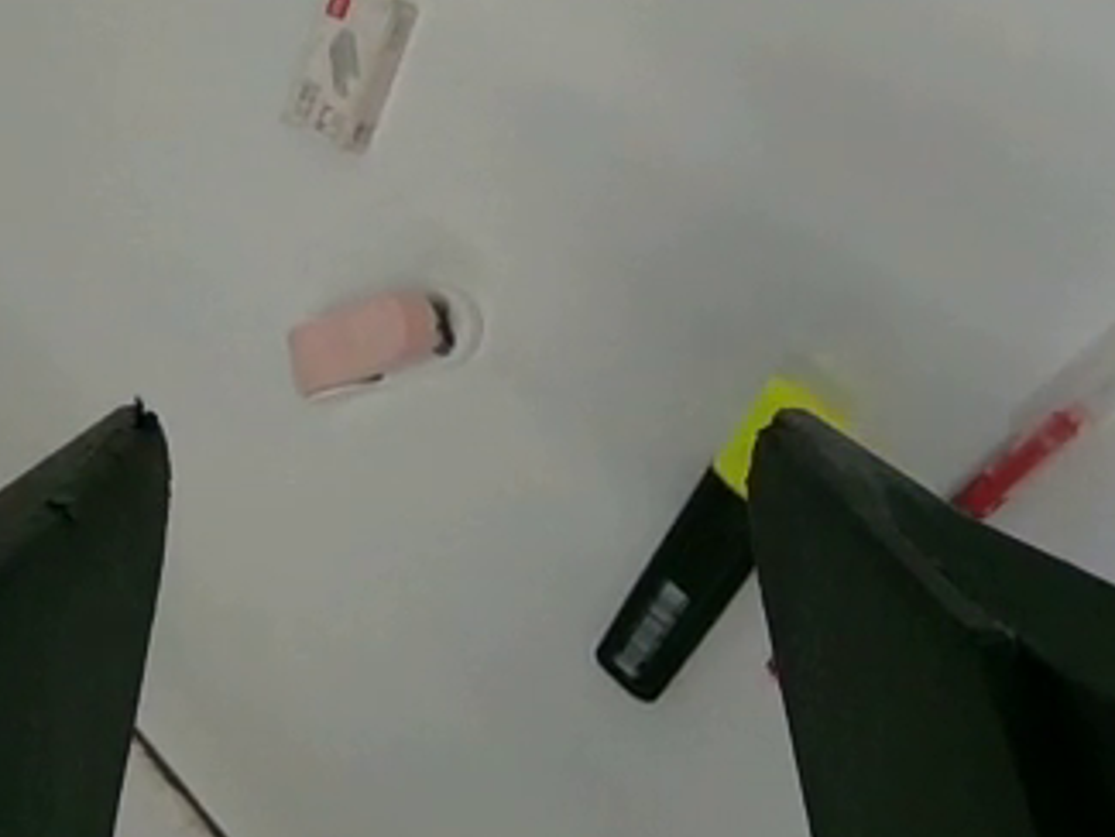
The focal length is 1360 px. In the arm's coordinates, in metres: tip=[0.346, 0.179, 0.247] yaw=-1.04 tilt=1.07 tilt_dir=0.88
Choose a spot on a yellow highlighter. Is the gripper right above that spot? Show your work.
Yellow highlighter: at (691, 581)
Spot straight below the gripper: (972, 409)
Error right in the picture ~ -0.079 m
Error up in the picture ~ -0.050 m
Picture right, in the arm's axes = (cos(yaw), sin(yaw)) = (cos(-1.04), sin(-1.04)) = (0.506, -0.862)
Picture up, in the arm's axes = (-sin(yaw), cos(yaw)) = (0.862, 0.506)
Move = error right * picture right + error up * picture up = -0.079 * (0.506, -0.862) + (-0.050) * (0.862, 0.506) = (-0.083, 0.043) m
Target = tip + move = (0.346, 0.179) + (-0.083, 0.043) = (0.263, 0.222) m
Distance to move = sqrt((-0.083)**2 + 0.043**2) = 0.093 m
Lined up (within 0.02 m)? 0.093 >= 0.02, so no
